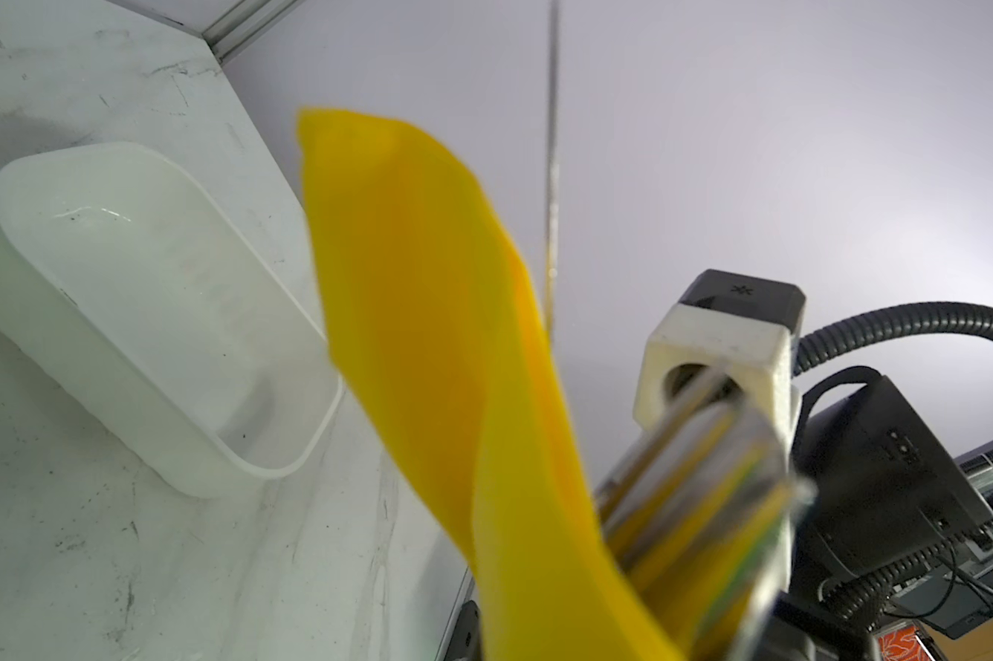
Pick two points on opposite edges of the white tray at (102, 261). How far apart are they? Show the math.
Actual span ≈ 16.3 cm
Edge pixels: (77, 398), (233, 227)
Span in the image = √((233 - 77)² + (398 - 227)²) = 231 px
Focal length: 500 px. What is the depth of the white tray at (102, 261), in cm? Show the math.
Distance = focal length · actual span / span in the image = 500 · 16.3 / 231 = 35.3 cm
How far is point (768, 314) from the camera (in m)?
0.12
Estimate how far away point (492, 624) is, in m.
0.07
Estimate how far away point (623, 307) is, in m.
0.73
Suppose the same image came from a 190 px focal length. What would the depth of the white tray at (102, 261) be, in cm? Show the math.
Distance = focal length · actual span / span in the image = 190 · 16.3 / 231 = 13.4 cm
